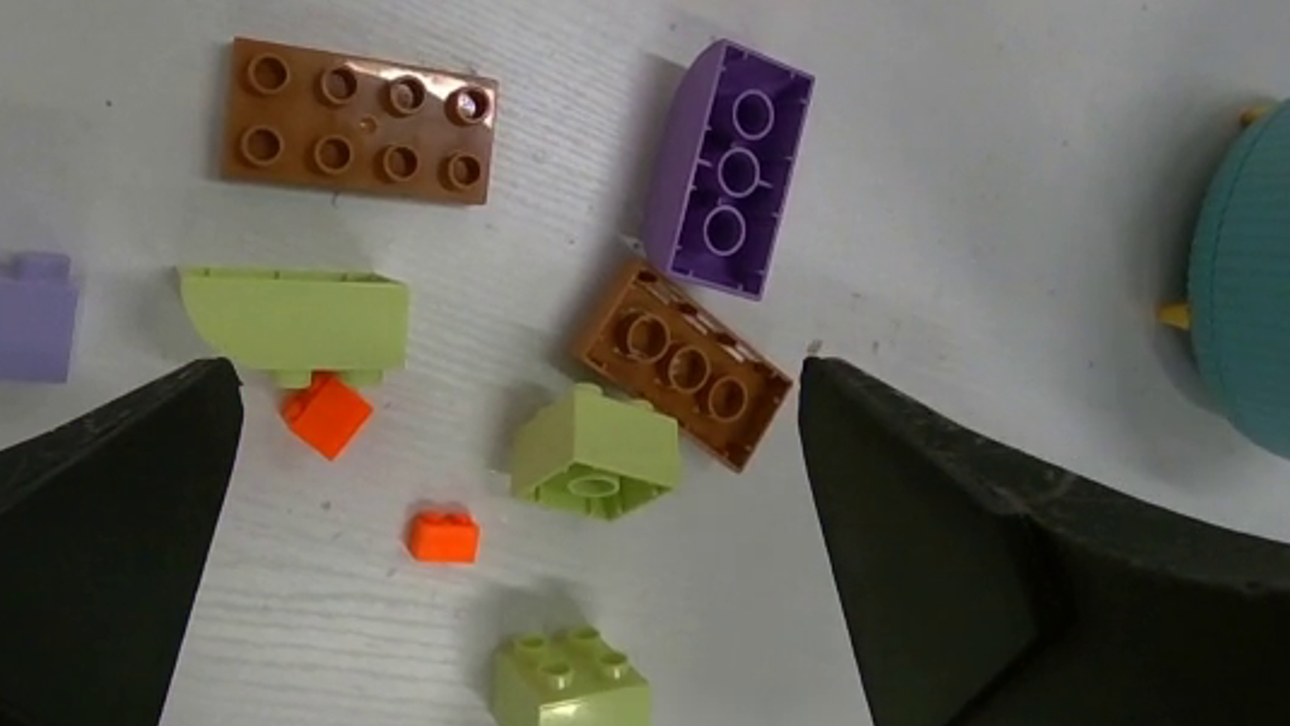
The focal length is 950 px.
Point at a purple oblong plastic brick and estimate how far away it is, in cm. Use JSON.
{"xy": [743, 104], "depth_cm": 25.7}
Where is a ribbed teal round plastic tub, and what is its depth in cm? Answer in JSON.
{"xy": [1252, 249], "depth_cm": 31.9}
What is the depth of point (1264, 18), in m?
0.372
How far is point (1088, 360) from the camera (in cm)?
34.4
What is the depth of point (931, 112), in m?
0.305
